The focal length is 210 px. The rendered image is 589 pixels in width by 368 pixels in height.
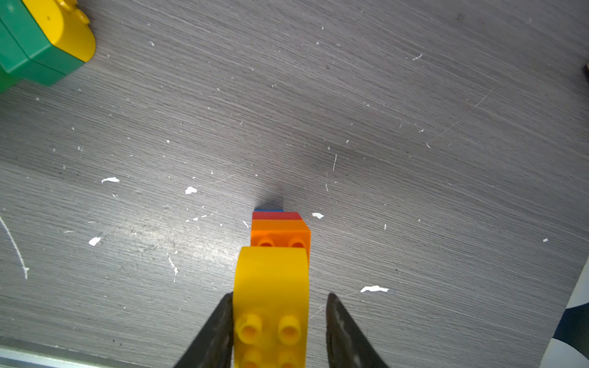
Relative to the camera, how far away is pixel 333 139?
0.216 m

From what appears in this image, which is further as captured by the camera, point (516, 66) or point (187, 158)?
point (516, 66)

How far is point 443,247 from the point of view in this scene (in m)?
0.244

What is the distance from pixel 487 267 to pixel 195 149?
1.198ft

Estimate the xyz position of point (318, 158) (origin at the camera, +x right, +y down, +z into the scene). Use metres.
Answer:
(0.036, -0.027, 0.216)

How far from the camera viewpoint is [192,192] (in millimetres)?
207

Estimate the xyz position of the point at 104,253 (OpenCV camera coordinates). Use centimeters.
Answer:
(-17.9, 6.3, 20.5)

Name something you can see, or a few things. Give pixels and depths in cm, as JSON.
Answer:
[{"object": "rounded yellow cap", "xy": [271, 280], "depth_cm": 8.1}]

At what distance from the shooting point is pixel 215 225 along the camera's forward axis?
0.213 m

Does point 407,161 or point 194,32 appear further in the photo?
point 407,161

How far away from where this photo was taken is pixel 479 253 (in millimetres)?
251

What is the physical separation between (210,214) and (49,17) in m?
0.181

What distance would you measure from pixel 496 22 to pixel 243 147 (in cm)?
29.8

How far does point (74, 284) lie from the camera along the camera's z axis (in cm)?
20.6

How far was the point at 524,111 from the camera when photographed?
0.236 metres

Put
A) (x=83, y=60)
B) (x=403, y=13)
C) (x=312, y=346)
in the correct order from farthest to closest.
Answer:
(x=312, y=346)
(x=403, y=13)
(x=83, y=60)

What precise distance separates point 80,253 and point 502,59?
1.582ft

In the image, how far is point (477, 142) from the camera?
234 mm
